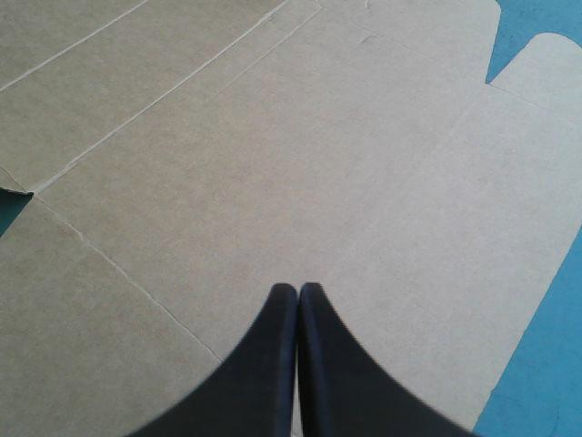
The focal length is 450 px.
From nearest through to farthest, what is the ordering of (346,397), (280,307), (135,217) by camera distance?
(346,397) → (280,307) → (135,217)

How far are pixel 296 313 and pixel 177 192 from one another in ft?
0.67

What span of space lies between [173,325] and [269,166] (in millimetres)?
118

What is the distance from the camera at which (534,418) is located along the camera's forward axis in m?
0.22

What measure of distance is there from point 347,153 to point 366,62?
95 millimetres

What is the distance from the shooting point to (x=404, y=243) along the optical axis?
27.3 centimetres

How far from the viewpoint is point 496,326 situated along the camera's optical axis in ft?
0.81

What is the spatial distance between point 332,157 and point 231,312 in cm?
12.5

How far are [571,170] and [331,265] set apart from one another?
0.594 feet

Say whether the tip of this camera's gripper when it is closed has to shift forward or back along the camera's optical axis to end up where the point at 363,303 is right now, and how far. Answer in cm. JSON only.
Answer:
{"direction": "forward", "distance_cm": 13.0}

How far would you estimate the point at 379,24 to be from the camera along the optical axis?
38.5cm

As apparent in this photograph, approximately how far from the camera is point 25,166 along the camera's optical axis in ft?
0.97

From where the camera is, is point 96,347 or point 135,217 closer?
point 96,347

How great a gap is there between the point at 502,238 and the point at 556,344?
6.4 centimetres

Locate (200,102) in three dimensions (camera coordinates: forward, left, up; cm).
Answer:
(33.1, 6.6, 7.0)

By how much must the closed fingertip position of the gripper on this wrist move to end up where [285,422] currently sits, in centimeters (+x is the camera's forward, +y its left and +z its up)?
(-6.0, 0.2, 0.1)

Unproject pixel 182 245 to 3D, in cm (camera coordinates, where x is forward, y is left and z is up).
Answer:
(26.8, 6.4, -2.9)

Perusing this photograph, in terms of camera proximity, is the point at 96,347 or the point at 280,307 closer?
the point at 280,307

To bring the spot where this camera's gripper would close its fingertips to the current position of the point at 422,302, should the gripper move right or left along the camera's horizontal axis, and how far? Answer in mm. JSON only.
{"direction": "right", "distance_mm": 73}

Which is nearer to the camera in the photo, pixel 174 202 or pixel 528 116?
pixel 174 202

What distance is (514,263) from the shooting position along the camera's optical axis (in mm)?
268

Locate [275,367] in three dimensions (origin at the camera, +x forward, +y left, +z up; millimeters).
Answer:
(79, 3, -30)

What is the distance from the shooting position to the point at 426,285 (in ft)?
0.85

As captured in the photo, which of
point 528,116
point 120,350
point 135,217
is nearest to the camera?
point 120,350

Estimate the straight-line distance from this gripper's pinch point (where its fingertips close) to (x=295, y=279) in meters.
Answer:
0.14

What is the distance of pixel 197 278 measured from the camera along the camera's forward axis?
257 millimetres

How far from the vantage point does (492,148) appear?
315 millimetres
